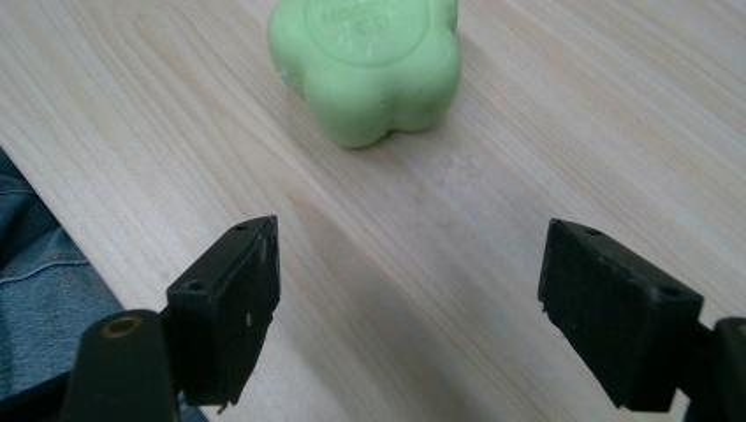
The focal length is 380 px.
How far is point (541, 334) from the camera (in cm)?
13.0
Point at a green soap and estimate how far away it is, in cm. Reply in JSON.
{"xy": [366, 55], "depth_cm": 11.3}
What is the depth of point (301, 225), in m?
0.138
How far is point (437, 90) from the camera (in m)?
0.117
